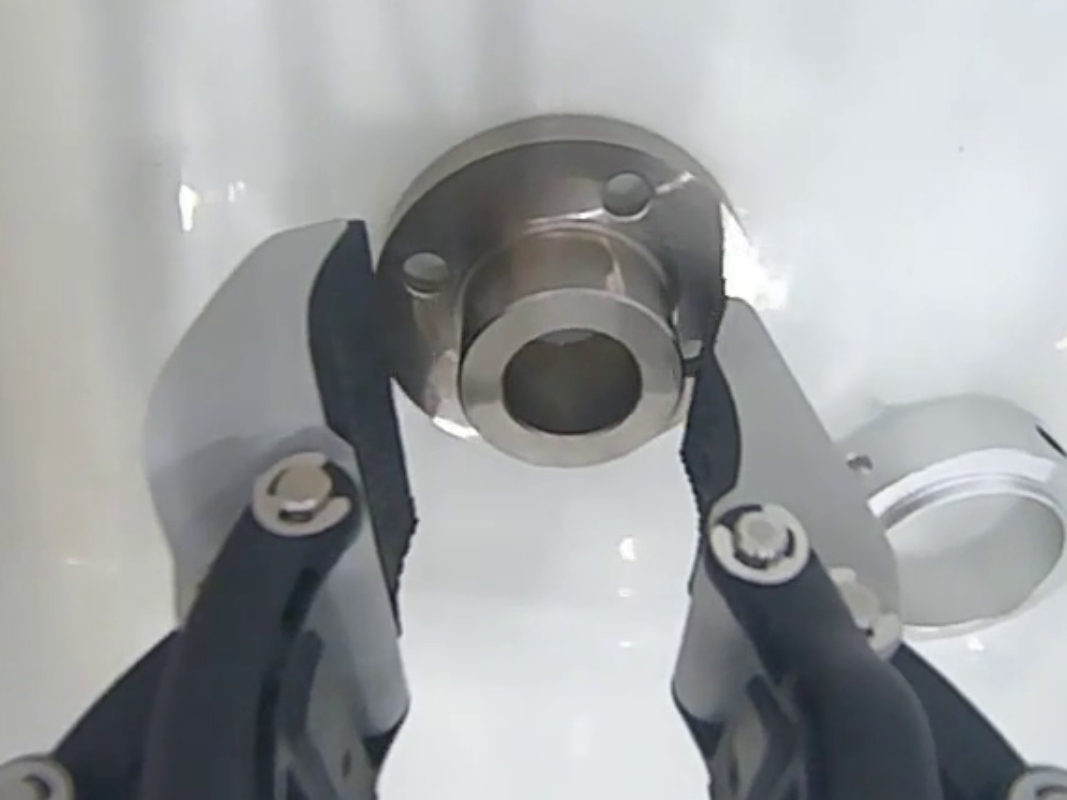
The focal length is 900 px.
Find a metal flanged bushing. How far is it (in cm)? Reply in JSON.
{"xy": [548, 266], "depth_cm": 11.3}
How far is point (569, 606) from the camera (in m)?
0.18
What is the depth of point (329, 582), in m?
0.08
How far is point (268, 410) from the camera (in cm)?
9.5
